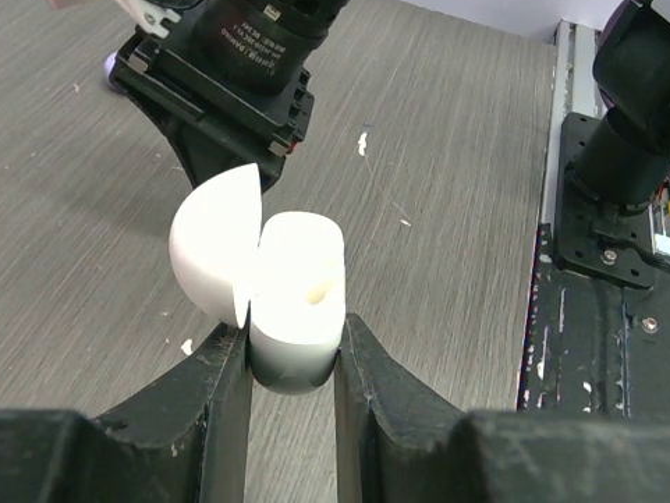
When you look at this photo, can you tell me which of the two, point 623,335 or point 499,64, is positioned farther away from the camera that took it?
Options: point 623,335 | point 499,64
-> point 499,64
How far away does point 385,312 sit from the point where this was shot?
Options: 0.352 m | 0.244 m | 0.169 m | 0.509 m
-> 0.352 m
what depth is point 482,215 at
Options: 0.616 m | 0.427 m
-> 0.427 m
